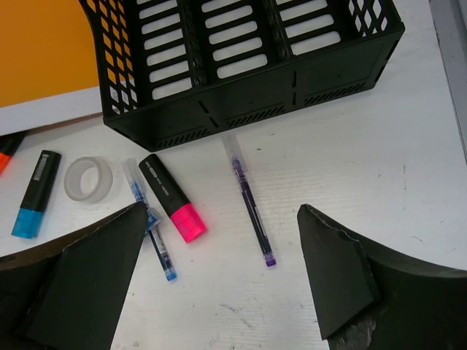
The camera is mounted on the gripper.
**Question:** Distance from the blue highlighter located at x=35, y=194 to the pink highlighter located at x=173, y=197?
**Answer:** Approximately 17.2 cm.

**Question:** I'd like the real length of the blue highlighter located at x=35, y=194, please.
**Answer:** Approximately 10.4 cm.

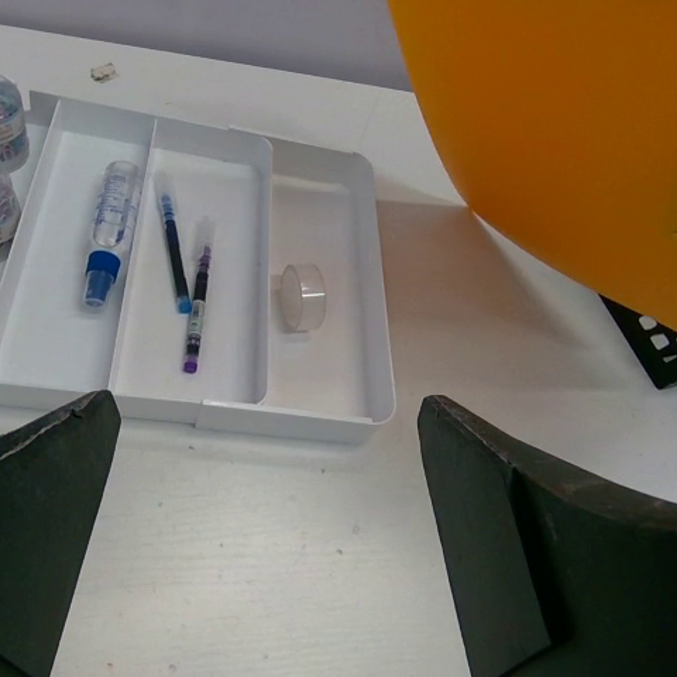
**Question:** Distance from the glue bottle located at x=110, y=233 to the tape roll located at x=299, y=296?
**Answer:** Approximately 14.8 cm.

